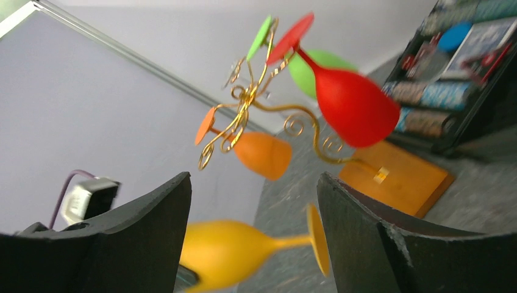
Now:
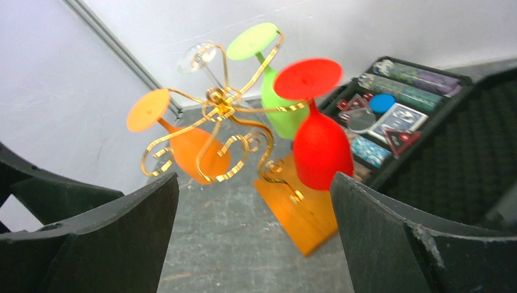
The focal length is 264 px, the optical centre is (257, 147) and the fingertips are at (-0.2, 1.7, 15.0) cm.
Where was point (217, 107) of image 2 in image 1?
[245, 102]
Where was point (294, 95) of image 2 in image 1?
[278, 57]
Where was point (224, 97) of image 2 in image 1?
[247, 92]
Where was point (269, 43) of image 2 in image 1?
[265, 30]
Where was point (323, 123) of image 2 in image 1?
[333, 76]
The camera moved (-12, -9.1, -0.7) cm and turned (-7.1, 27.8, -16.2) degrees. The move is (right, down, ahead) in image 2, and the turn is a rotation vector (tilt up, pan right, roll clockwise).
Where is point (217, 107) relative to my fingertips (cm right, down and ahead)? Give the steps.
In image 1: (245, 102)
Lens distortion: small
Without the rotation = (245, 102) rotated by (7.1, -27.8, 16.2) degrees = (123, 36)
Parallax in x = 123 - 217 = -94 px
Pixels from centre = 123 - 257 = -134 px
Depth = (focal length * move right - pixels from centre * move ahead) / parallax = (264 * (-12) - (-134) * (-0.7)) / (-94) = (-3168 - 93.8) / (-94) = -3261.8 / (-94) = 34.7 cm
Right of the camera = (x - centre x) * depth / focal length = (217 - 257) * 34.7 / 264 = -5.3 cm
Down from the camera = (y - centre y) * depth / focal length = (107 - 147) * 34.7 / 264 = -5.3 cm
Offset = (right, down, depth) - fingertips = (-5.3, -5.3, 34.7) - (-0.2, 1.7, 15.0) = (-5.1, -7.0, 19.7) cm
Is that point where the fingertips would close? no
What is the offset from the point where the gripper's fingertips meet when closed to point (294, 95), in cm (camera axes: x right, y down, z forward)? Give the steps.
In image 1: (278, 57)
Lens distortion: small
Without the rotation = (278, 57) rotated by (7.1, -27.8, 16.2) degrees = (177, 3)
Parallax in x = 177 - 294 = -117 px
Pixels from centre = 177 - 257 = -80 px
Depth = (focal length * move right - pixels from centre * move ahead) / parallax = (264 * (-12) - (-80) * (-0.7)) / (-117) = (-3168 - 56) / (-117) = -3224 / (-117) = 27.6 cm
Right of the camera = (x - centre x) * depth / focal length = (294 - 257) * 27.6 / 264 = 3.9 cm
Down from the camera = (y - centre y) * depth / focal length = (95 - 147) * 27.6 / 264 = -5.4 cm
Offset = (right, down, depth) - fingertips = (3.9, -5.4, 27.6) - (-0.2, 1.7, 15.0) = (4.1, -7.1, 12.6) cm
Is that point where the fingertips would close? no
